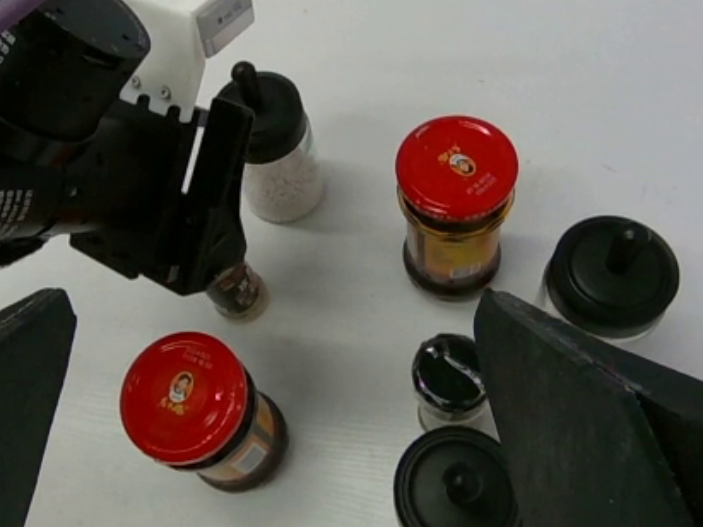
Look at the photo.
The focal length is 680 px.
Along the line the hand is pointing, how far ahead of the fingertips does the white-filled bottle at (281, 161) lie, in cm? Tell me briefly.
Roughly 24 cm.
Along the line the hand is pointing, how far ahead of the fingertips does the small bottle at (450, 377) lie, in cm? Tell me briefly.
Roughly 8 cm.
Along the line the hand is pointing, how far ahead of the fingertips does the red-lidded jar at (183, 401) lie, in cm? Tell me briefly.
Roughly 6 cm.
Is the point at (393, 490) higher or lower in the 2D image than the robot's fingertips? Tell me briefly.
The point at (393, 490) is lower in the 2D image.
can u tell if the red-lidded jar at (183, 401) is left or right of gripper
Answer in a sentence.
Pretty sure it's left.
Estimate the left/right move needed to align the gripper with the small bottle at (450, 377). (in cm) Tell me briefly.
Roughly 9 cm right.
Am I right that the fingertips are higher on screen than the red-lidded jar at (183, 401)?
Yes.
